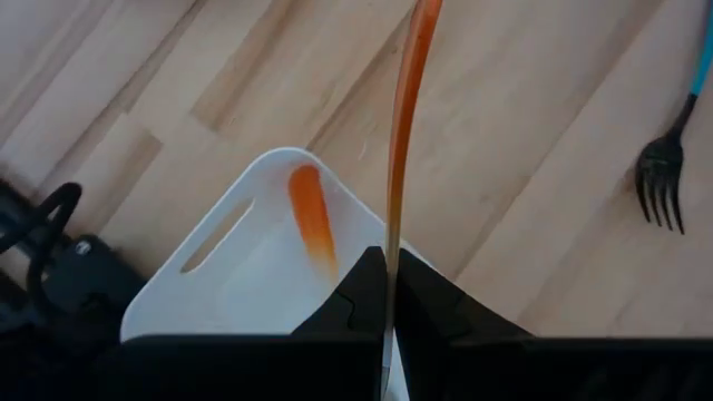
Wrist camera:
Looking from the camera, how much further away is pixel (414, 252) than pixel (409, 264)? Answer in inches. 6.1
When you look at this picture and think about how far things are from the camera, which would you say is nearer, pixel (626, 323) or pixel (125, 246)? pixel (626, 323)
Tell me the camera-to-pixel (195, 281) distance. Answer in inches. 10.1
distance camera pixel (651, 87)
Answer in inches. 9.5
